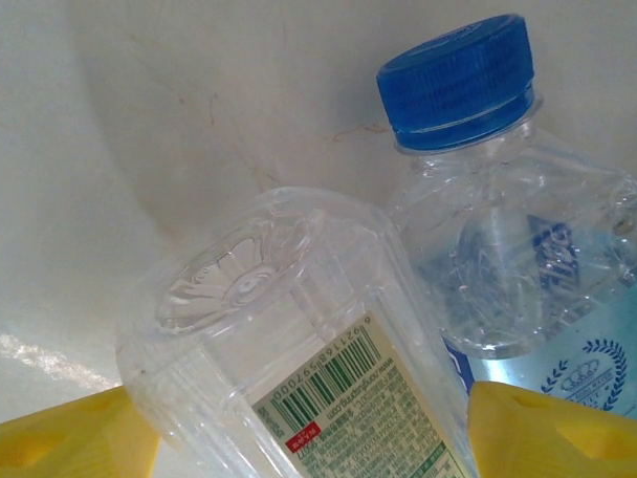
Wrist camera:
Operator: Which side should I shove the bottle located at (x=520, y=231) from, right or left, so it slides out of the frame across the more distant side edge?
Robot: Right.
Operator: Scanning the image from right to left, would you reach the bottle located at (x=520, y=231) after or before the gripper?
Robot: Before.
